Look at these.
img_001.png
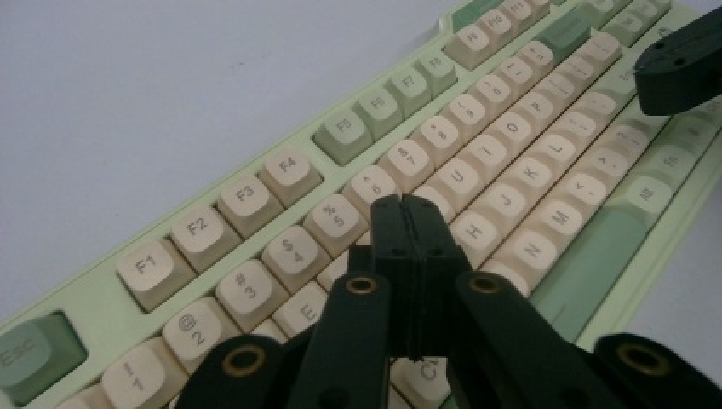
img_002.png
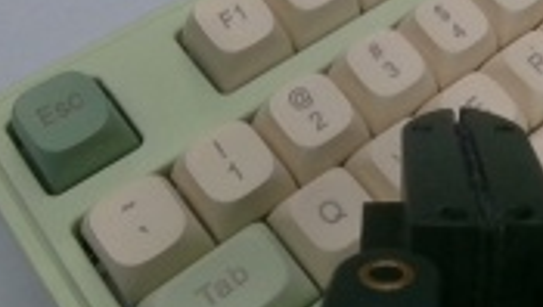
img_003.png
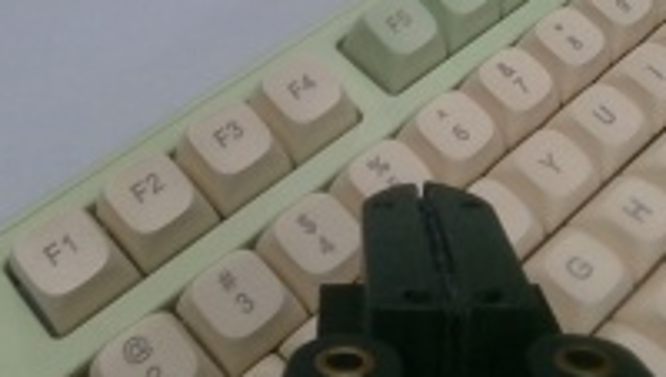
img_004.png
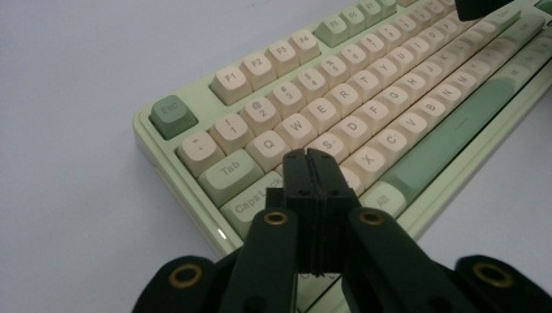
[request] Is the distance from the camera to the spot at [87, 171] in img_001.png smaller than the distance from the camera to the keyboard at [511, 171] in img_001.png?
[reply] no
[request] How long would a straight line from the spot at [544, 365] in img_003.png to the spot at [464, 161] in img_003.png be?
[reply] roughly 8.1 centimetres
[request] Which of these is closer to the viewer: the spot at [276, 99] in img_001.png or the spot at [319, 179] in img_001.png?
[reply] the spot at [319, 179] in img_001.png
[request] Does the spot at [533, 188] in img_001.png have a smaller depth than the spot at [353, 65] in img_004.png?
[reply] yes
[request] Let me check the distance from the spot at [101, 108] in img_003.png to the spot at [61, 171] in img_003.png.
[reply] roughly 2.2 centimetres
